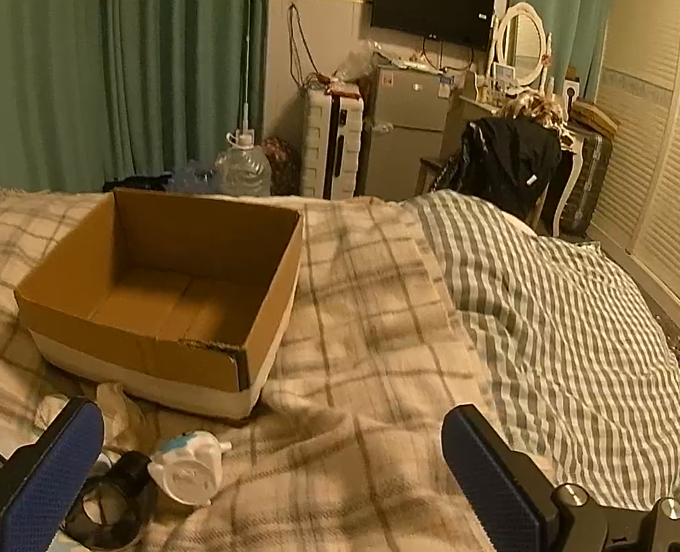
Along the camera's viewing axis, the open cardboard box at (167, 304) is 432 millimeters out.
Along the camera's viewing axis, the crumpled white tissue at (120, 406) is 293 millimeters out.
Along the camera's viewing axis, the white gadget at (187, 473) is 245 millimeters out.
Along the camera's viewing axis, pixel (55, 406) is 274 millimeters out.
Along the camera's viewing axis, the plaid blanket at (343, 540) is 196 millimeters out.
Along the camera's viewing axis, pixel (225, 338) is 406 millimeters out.
